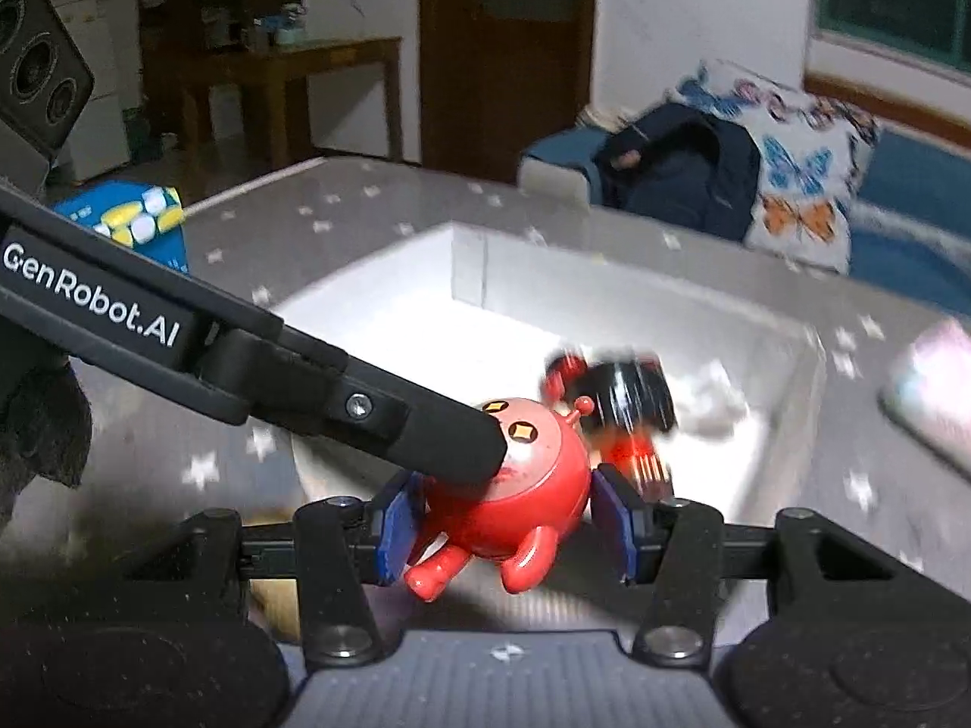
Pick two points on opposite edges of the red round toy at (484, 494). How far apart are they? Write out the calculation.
Physical size ~ 3.9 cm
Opposite edges: (425, 481), (580, 516)
Size in the image = sqrt((580 - 425)**2 + (516 - 481)**2) = 159 px
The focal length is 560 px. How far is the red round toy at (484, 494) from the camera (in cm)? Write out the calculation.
Depth = focal length * physical size / size in the image = 560 * 3.9 / 159 = 13.7 cm
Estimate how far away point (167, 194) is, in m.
0.434
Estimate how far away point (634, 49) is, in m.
1.802
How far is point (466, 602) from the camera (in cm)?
23.2
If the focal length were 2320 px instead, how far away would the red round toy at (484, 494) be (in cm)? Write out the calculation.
Depth = focal length * physical size / size in the image = 2320 * 3.9 / 159 = 56.9 cm
